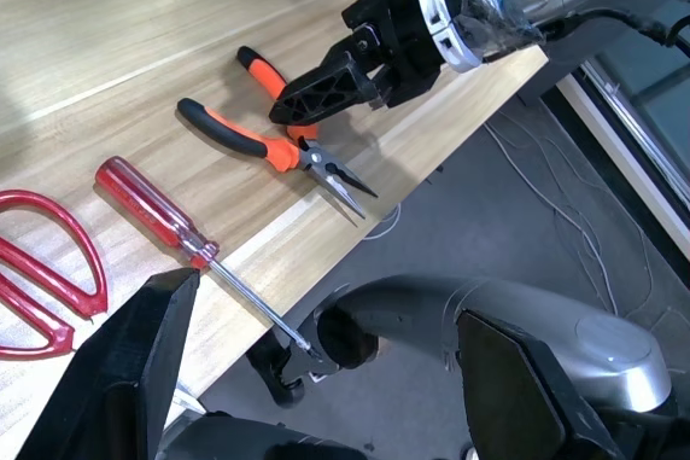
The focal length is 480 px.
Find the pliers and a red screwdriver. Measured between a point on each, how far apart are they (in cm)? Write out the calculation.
Pliers: at (302, 153), depth ≈ 34.7 cm
Red screwdriver: at (117, 176), depth ≈ 28.0 cm
Difference across the image ≈ 11.3 cm
Depth difference = 34.7 − 28.0 = 6.7 cm
Distance = √(difference across the image² + depth difference²) = √(11.3² + 6.7²) = 13.1 cm
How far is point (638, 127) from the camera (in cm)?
179.3
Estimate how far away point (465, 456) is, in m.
1.064
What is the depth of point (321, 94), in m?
0.307
